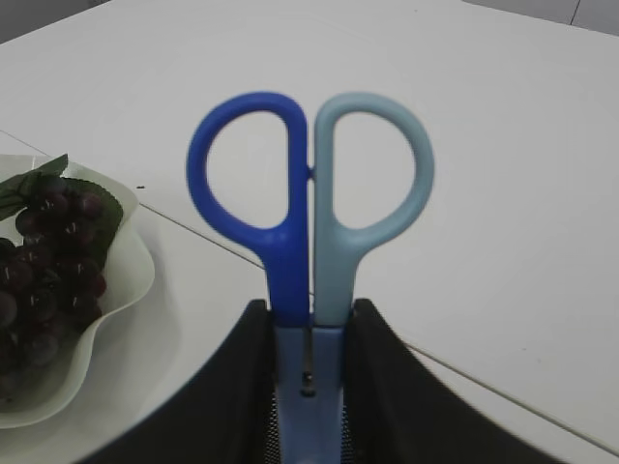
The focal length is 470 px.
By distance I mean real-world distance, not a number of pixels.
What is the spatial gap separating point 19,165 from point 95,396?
0.17 m

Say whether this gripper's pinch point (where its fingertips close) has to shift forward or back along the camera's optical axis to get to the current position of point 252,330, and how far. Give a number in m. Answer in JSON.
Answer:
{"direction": "back", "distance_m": 0.024}

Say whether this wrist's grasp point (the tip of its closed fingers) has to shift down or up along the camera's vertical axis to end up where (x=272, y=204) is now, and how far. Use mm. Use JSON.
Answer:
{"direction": "up", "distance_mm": 33}

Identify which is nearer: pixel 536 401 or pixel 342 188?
pixel 536 401

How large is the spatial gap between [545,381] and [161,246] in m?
0.27

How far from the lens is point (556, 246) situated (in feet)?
1.16

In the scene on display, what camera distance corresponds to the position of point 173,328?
0.30m

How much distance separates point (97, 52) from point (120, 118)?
17.5cm

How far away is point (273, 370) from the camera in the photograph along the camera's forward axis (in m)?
0.11

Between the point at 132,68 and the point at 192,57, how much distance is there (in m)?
0.07

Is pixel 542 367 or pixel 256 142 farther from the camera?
pixel 256 142

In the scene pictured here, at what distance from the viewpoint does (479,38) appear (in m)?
0.62

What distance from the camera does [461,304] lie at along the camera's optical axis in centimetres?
31.5

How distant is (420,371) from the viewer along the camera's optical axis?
0.08 meters

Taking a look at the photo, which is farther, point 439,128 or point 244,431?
point 439,128

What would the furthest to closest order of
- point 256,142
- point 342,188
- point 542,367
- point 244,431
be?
point 256,142, point 342,188, point 542,367, point 244,431

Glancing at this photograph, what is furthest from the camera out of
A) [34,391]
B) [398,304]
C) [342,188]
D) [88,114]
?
[88,114]

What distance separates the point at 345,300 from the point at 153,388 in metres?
0.21

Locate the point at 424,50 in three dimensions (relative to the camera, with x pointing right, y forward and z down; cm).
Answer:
(14.1, 60.0, -20.6)

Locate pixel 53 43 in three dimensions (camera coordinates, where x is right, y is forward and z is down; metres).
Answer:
(-0.339, 0.629, -0.224)

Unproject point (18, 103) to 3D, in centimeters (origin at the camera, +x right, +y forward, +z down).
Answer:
(-31.5, 51.5, -11.8)

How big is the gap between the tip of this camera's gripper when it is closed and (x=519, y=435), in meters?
0.20

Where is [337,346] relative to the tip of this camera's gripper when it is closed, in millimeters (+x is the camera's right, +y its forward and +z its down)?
(7, -12, 5)

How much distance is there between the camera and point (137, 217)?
0.38m

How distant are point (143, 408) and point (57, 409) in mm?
60

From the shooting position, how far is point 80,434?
25.3 cm

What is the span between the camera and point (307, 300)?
107 mm
